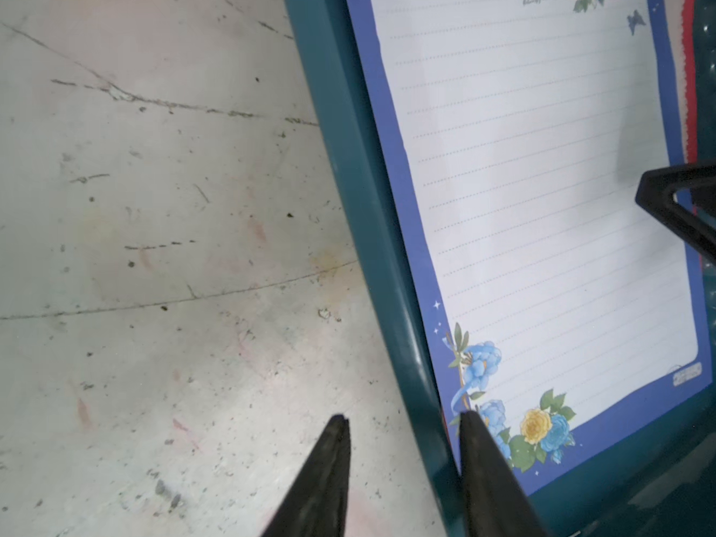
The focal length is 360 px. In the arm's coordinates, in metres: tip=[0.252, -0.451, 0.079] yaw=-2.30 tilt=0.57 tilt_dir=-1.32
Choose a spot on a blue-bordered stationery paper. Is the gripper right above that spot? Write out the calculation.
Blue-bordered stationery paper: at (506, 14)
Going straight down, the gripper lands at: (355, 357)
Offset right in the image ~ 0.064 m
Offset up in the image ~ 0.138 m
Image right, in the arm's axes = (cos(yaw), sin(yaw)) = (cos(-2.30), sin(-2.30)) = (-0.666, -0.746)
Image up, in the arm's axes = (-sin(yaw), cos(yaw)) = (0.746, -0.666)
Move = offset right * image right + offset up * image up = 0.064 * (-0.666, -0.746) + 0.138 * (0.746, -0.666) = (0.060, -0.140) m
Goal = tip + move = (0.252, -0.451) + (0.060, -0.140) = (0.312, -0.591) m
Length of the move = sqrt(0.060**2 + (-0.140)**2) = 0.152 m
Lined up (within 0.02 m)? 0.152 >= 0.02, so no
